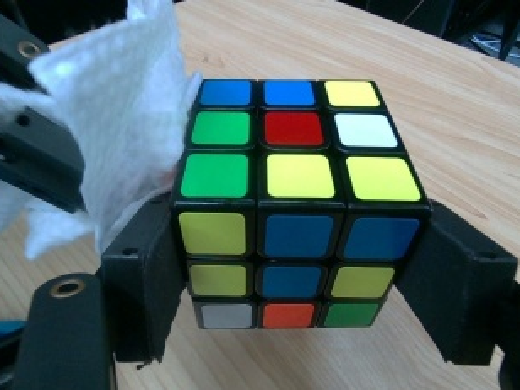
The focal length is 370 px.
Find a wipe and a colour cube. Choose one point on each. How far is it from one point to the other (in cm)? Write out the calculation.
Wipe: at (120, 88), depth ≈ 8.2 cm
Colour cube: at (301, 205), depth ≈ 7.0 cm
Gap across the image ≈ 4.7 cm
Depth gap = 8.2 - 7.0 = 1.2 cm
Distance = √(gap across the image² + depth gap²) = √(4.7² + 1.2²) = 4.9 cm
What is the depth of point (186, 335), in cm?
17.5
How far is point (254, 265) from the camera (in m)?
0.082
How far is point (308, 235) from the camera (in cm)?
7.5
